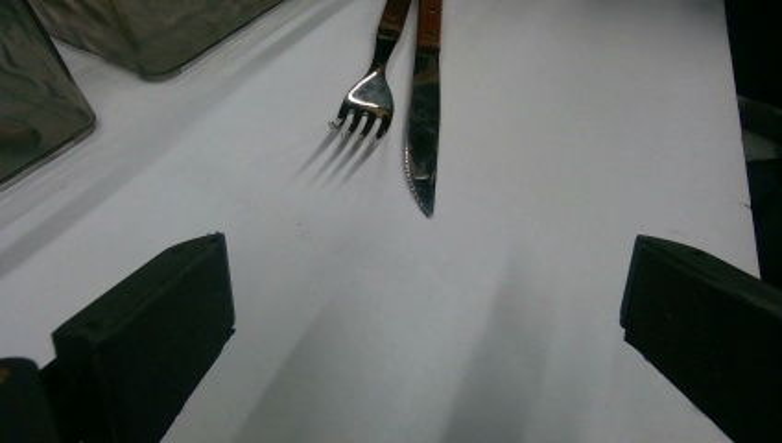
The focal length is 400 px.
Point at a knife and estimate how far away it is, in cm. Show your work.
Pixel: (425, 104)
Edges: (411, 107), (440, 109)
Apparent size = √((440 − 411)² + (109 − 107)²) = 29 px
Real size ≈ 1.4 cm
Distance from the camera = focal length × real size ÷ apparent size = 400 × 1.4 ÷ 29 = 19.3 cm
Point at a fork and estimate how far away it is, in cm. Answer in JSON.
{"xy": [367, 102], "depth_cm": 18.5}
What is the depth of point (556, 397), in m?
0.12
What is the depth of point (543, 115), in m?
0.20
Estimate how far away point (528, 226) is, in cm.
15.4
